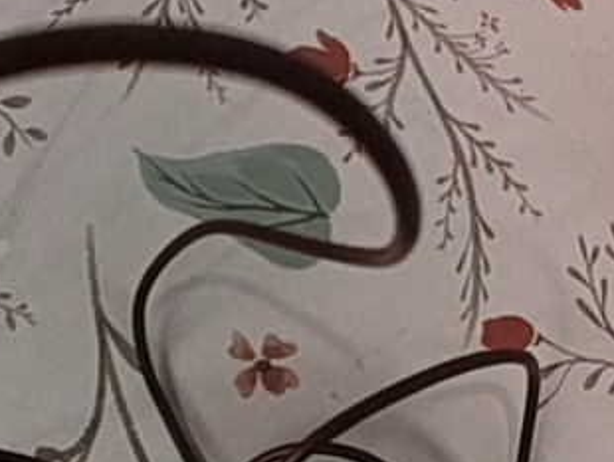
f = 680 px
(1) How far does the camera sit from the spot at pixel (486, 276)?
A. 6 inches B. 4 inches
Solution: B
(2) depth of the spot at pixel (161, 461)
A. 4 inches B. 7 inches C. 14 inches
Solution: A
(3) Find the distance between the spot at pixel (551, 145) and the camera.
A. 2 inches B. 4 inches
Solution: B
(4) Tell me how far into the scene the spot at pixel (262, 264) sits, measured from the camera.
A. 4 inches B. 2 inches
Solution: A
(5) I'd like the distance from the camera to the spot at pixel (119, 121).
A. 2 inches B. 4 inches
Solution: B
(6) Checking: how far is the spot at pixel (240, 316) from my camera right now?
A. 6 inches B. 4 inches
Solution: B
